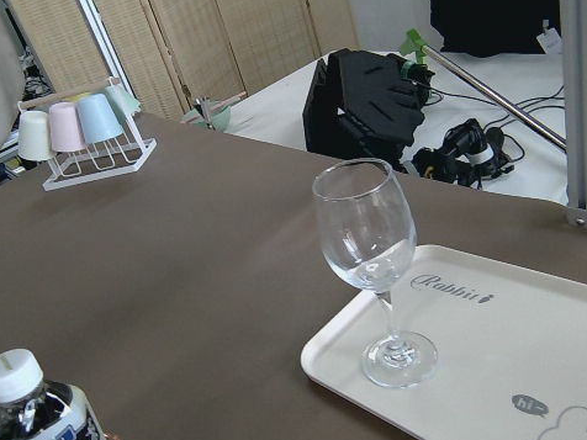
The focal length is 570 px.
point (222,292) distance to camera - 71.1 cm.
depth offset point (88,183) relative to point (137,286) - 40.3 cm.
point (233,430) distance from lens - 52.1 cm.
